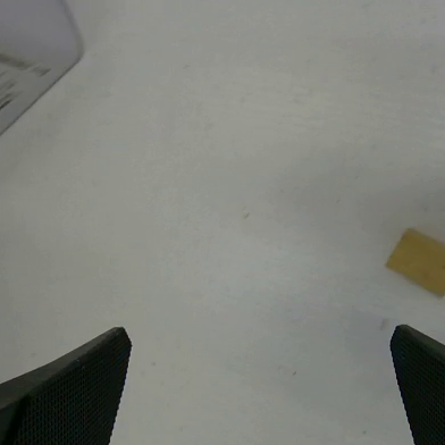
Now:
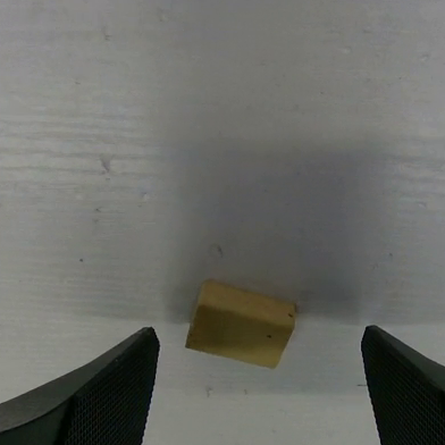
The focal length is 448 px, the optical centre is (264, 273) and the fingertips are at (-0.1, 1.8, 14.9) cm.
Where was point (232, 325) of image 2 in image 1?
[419, 256]
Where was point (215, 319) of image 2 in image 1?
[408, 251]
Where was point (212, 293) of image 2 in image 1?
[411, 235]
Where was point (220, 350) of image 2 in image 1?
[407, 273]
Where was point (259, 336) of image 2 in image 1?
[437, 266]
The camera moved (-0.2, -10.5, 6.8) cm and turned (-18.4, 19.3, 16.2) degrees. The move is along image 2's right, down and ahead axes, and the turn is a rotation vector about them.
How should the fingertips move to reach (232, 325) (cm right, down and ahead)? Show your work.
Same point in image 1: (419, 256)
Lens distortion: small
Corrected for the turn = (419, 256) rotated by (18.4, -19.3, -16.2) degrees = (237, 87)
Shift in y = 87 - 325 = -238 px
Pixels from centre = 87 - 273 = -186 px
Depth = (focal length × move down - pixels from centre × move ahead) / shift = (448 × (-10.5) - (-186) × 6.8) / (-238) = (-4704 - (-1264.8)) / (-238) = -3439.2 / (-238) = 14.5 cm
Right of the camera = (x - centre x) × depth / focal length = (232 - 264) × 14.5 / 448 = -1.0 cm
Down from the camera = (y - centre y) × depth / focal length = (325 - 273) × 14.5 / 448 = 1.7 cm
Offset = (right, down, depth) - fingertips = (-1.0, 1.7, 14.5) - (-0.1, 1.8, 14.9) = (-0.9, -0.1, -0.4) cm
Between the fingers? yes
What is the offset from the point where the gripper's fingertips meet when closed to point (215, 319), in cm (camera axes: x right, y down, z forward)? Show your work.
Same point in image 1: (408, 251)
Lens distortion: small
Corrected for the turn = (408, 251) rotated by (18.4, -19.3, -16.2) degrees = (225, 84)
Shift in y = 84 - 319 = -235 px
Pixels from centre = 84 - 273 = -189 px
Depth = (focal length × move down - pixels from centre × move ahead) / shift = (448 × (-10.5) - (-189) × 6.8) / (-235) = (-4704 - (-1285.2)) / (-235) = -3418.8 / (-235) = 14.5 cm
Right of the camera = (x - centre x) × depth / focal length = (215 - 264) × 14.5 / 448 = -1.6 cm
Down from the camera = (y - centre y) × depth / focal length = (319 - 273) × 14.5 / 448 = 1.5 cm
Offset = (right, down, depth) - fingertips = (-1.6, 1.5, 14.5) - (-0.1, 1.8, 14.9) = (-1.5, -0.3, -0.4) cm
Between the fingers? yes
